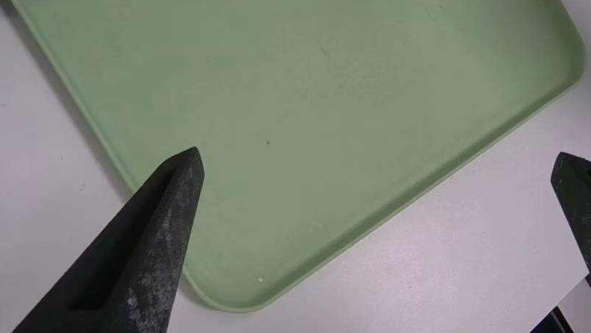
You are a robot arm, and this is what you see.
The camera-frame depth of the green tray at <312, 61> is 34 centimeters.
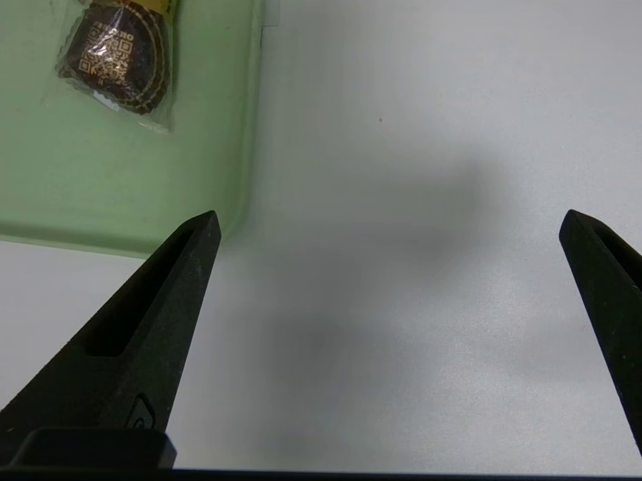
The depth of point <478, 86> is 19 centimeters.
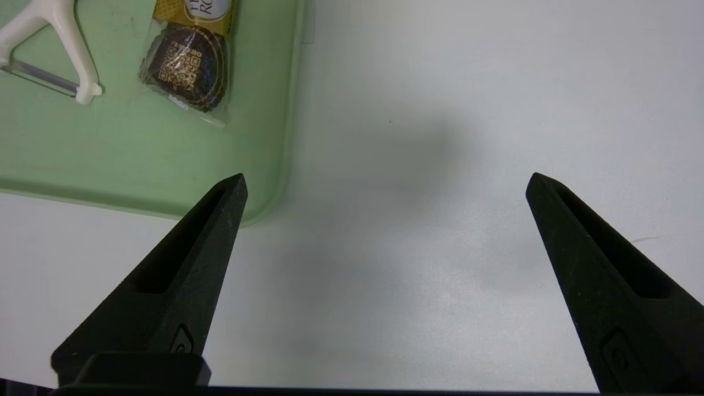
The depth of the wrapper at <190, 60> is 18 centimeters.
